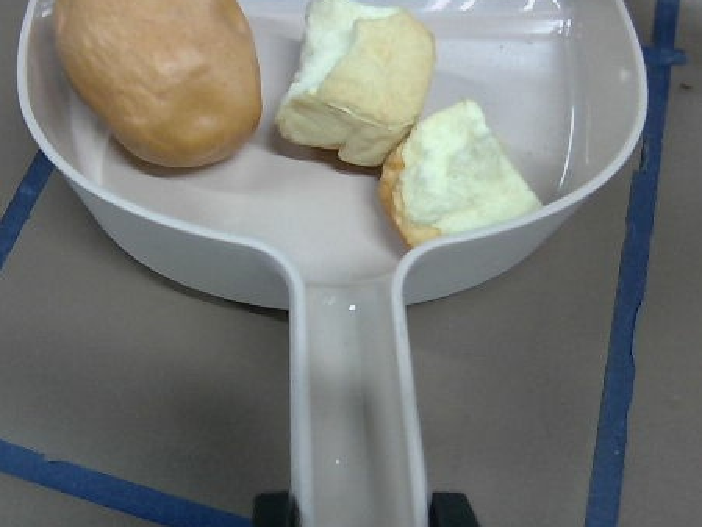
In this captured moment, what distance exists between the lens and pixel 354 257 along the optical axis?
0.832ft

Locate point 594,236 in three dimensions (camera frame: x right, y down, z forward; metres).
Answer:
(0.096, -0.010, 0.293)

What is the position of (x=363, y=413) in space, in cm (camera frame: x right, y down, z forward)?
(0.3, 3.3, 15.8)

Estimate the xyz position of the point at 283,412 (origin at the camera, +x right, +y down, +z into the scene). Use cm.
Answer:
(-2.4, 5.3, 25.6)

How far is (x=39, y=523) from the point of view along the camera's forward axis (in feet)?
0.773

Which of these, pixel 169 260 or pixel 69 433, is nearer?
pixel 169 260

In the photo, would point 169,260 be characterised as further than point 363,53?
No

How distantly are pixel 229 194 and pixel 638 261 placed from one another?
160mm

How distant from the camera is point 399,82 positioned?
255 mm

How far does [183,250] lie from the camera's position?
20.9 cm

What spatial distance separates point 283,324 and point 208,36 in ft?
0.348

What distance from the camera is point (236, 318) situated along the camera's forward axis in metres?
0.270

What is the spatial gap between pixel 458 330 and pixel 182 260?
0.110 m

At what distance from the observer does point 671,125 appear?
31.9 centimetres

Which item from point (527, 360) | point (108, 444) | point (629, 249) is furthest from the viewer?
point (629, 249)

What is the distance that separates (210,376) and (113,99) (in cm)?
10.3

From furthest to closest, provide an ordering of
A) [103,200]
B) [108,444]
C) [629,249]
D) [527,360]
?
1. [629,249]
2. [527,360]
3. [108,444]
4. [103,200]

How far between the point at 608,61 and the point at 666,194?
60mm

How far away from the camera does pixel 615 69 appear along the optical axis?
0.277 m

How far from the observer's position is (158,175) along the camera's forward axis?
0.875 ft

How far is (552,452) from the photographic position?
0.254m

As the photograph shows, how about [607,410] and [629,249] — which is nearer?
[607,410]

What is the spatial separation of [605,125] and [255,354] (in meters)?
0.151
